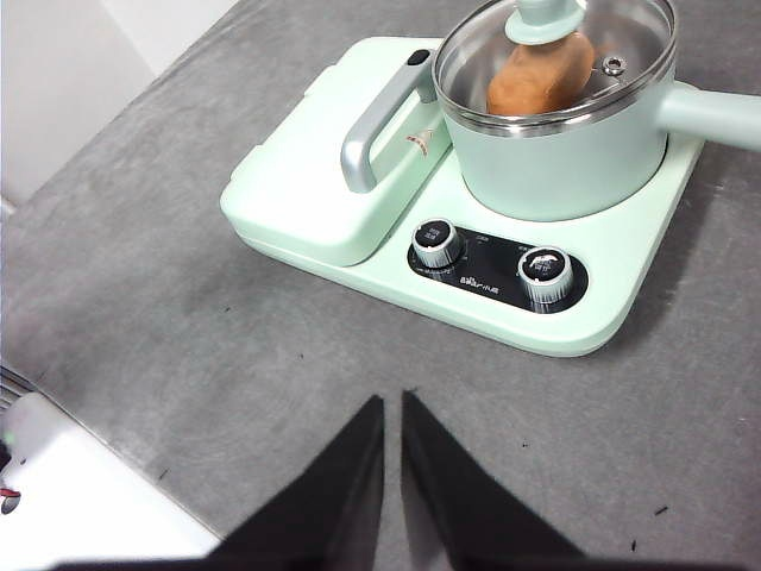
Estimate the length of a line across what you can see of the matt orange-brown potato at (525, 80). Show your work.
Actual size ~ 6.8 cm
Edge pixels: (489, 89), (592, 65)
Apparent size = sqrt((592 - 489)**2 + (89 - 65)**2) = 106 px
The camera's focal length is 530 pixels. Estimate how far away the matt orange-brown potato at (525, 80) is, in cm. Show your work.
Distance from the camera = focal length * actual size / apparent size = 530 * 6.8 / 106 = 34.0 cm
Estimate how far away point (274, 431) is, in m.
0.42
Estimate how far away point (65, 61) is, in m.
1.33
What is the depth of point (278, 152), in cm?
49.4
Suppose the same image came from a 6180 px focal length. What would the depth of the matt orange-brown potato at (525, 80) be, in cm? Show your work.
Distance from the camera = focal length * actual size / apparent size = 6180 * 6.8 / 106 = 396.5 cm
